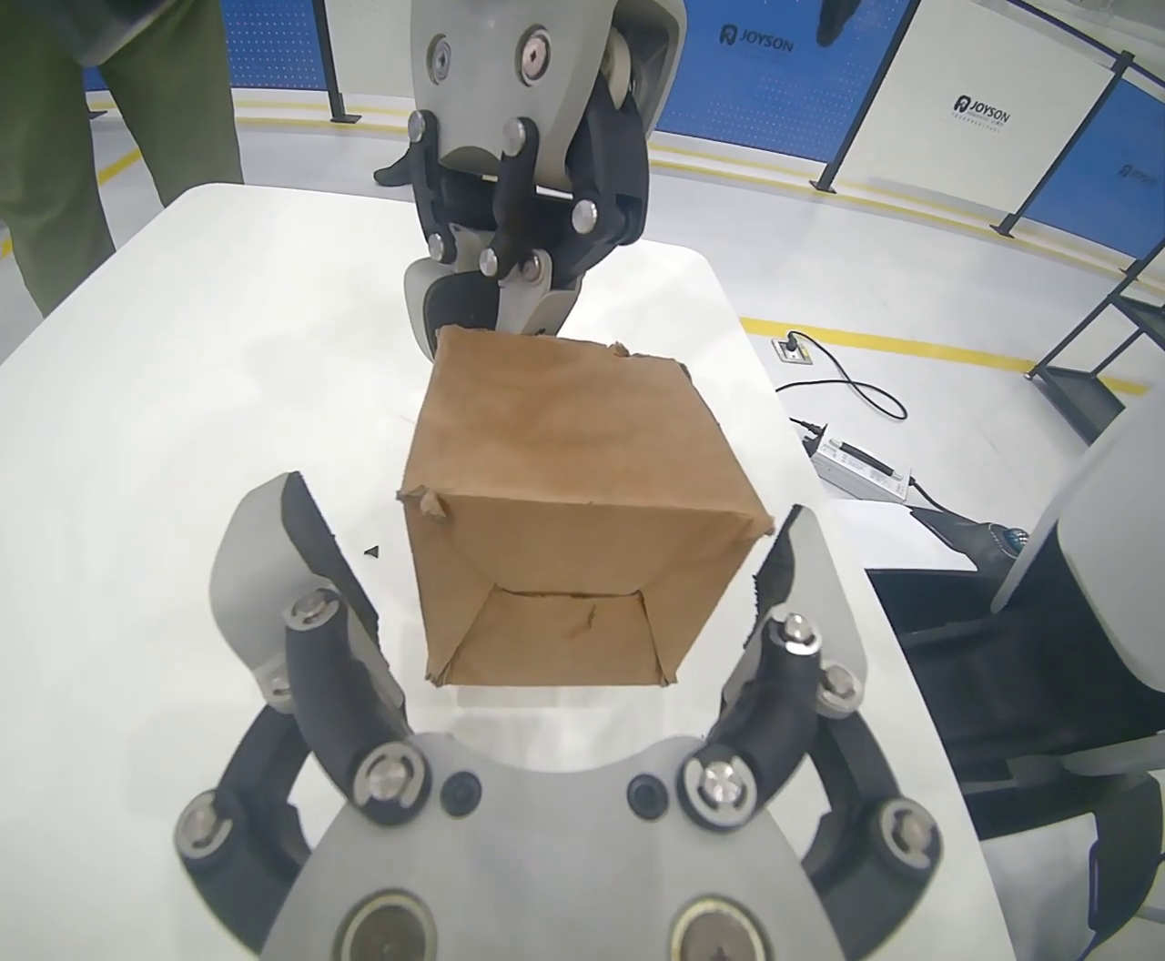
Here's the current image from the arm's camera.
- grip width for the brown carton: 0.076 m
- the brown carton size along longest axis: 0.108 m
